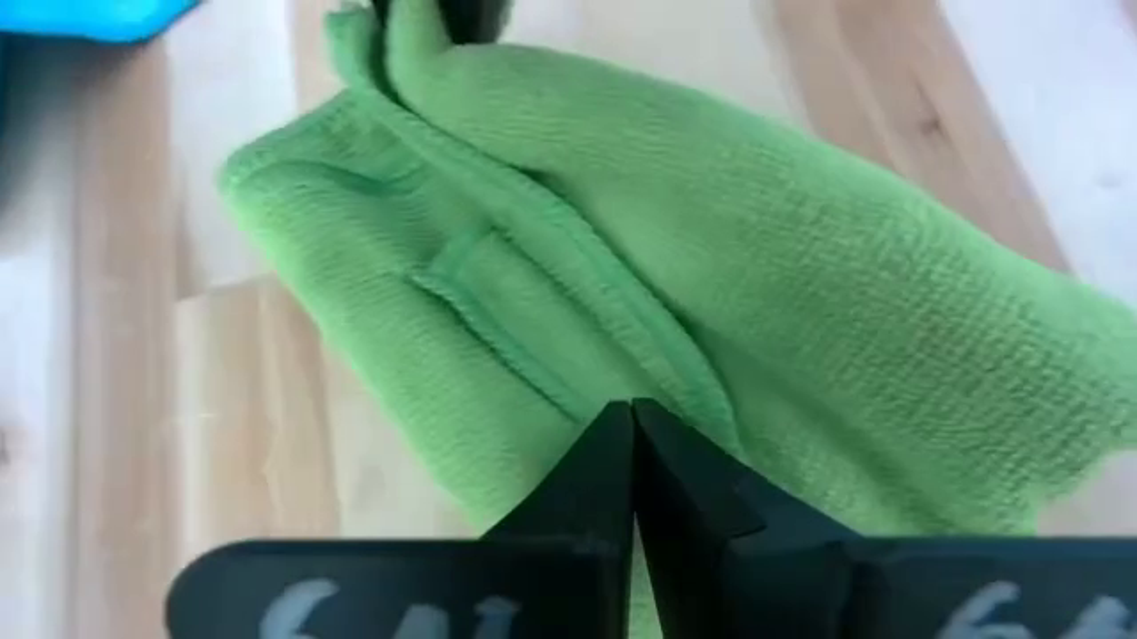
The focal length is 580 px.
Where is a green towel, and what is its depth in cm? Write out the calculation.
Location: (562, 240)
Edges: (222, 182), (1080, 479)
Size in the image = sqrt((1080 - 222)**2 + (479 - 182)**2) = 908 px
Real size ~ 18.8 cm
Depth = focal length * real size / size in the image = 580 * 18.8 / 908 = 12.0 cm
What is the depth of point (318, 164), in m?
0.14
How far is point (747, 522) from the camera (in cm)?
6.1
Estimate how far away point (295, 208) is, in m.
0.13
